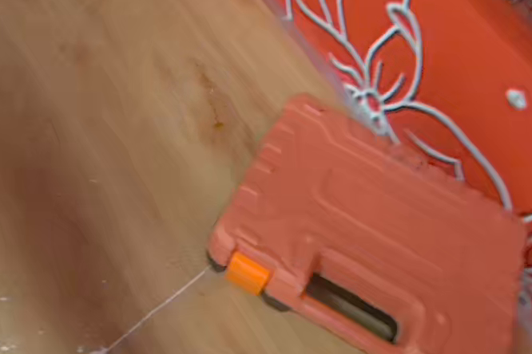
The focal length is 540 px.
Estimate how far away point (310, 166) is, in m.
0.492
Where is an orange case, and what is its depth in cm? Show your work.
Location: (342, 210)
Opposite edges: (247, 170), (512, 329)
Apparent size = √((512 − 247)² + (329 − 170)²) = 309 px
Real size ≈ 26.2 cm
Distance from the camera = focal length × real size / apparent size = 540 × 26.2 / 309 = 45.8 cm
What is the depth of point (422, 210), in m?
0.500
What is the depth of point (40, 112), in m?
0.514
